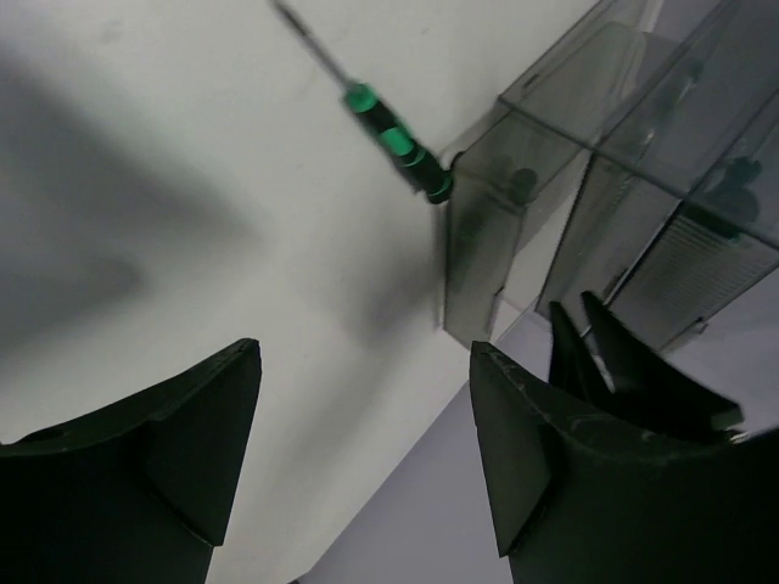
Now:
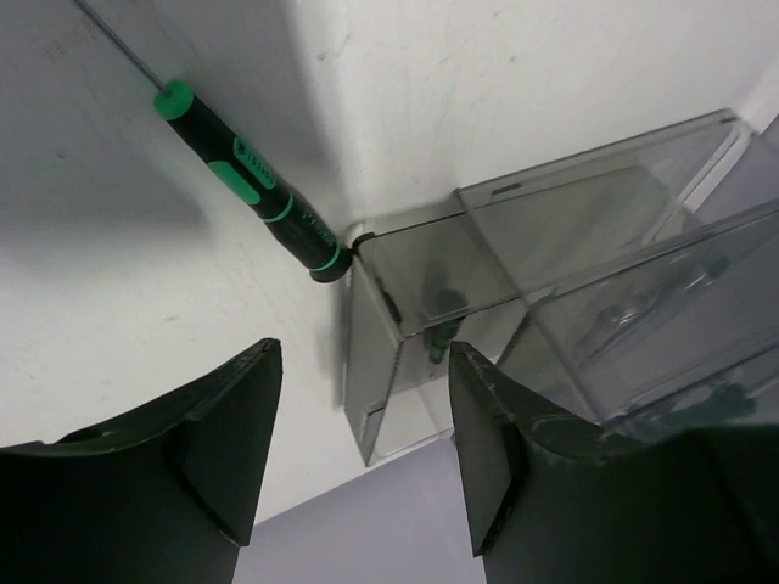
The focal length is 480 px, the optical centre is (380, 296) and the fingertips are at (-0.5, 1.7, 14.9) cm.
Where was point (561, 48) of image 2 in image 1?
out of view
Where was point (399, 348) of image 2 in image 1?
[523, 215]
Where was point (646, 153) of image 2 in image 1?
[609, 12]
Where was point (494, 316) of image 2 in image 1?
[568, 171]
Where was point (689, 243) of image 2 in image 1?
[671, 65]
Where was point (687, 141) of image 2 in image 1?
out of view
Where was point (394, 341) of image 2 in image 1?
[518, 212]
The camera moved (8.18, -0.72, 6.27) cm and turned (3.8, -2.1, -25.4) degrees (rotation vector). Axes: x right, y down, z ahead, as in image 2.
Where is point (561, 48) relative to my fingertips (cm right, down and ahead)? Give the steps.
Same point in image 1: out of view, so can't triangulate
Estimated depth: about 16.6 cm
Right of the camera: about 6.4 cm
Down from the camera: about -8.7 cm
From the fingertips = (right, down, depth) - fingertips = (6.4, -8.7, 16.6) - (-0.5, 1.7, 14.9) = (6.9, -10.4, 1.7) cm
Is that point where the fingertips would close? no
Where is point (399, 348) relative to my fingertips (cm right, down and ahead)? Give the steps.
Same point in image 1: (523, 215)
Lens distortion: small
With the camera's turn undone = (523, 215) rotated by (-3.8, 2.1, 25.4) degrees = (555, 319)
Disparity in x = 555 - 399 = 156 px
Pixels from centre = 555 - 380 = 175 px
Depth = (focal length * move right - pixels from centre * move ahead) / disparity = (480 * 8.18 - 175 * 6.27) / 156 = (3926.4 - 1097.25) / 156 = 2829.15 / 156 = 18.1 cm
Right of the camera = (x - centre x) * depth / focal length = (399 - 380) * 18.1 / 480 = 0.7 cm
Down from the camera = (y - centre y) * depth / focal length = (348 - 296) * 18.1 / 480 = 2.0 cm
From the fingertips = (right, down, depth) - fingertips = (0.7, 2.0, 18.1) - (-0.5, 1.7, 14.9) = (1.2, 0.3, 3.2) cm
Is that point where the fingertips would close? no
